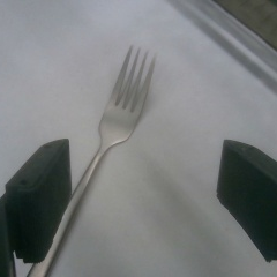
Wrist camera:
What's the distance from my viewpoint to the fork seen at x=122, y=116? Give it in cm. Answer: 17.0 centimeters
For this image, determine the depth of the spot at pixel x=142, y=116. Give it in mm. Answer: 170 millimeters
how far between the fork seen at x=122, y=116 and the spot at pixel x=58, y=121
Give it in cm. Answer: 4.6 centimeters
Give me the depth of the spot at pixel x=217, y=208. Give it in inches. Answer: 6.0 inches
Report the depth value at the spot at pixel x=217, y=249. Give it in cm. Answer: 14.6 centimeters
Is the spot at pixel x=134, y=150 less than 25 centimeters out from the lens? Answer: yep
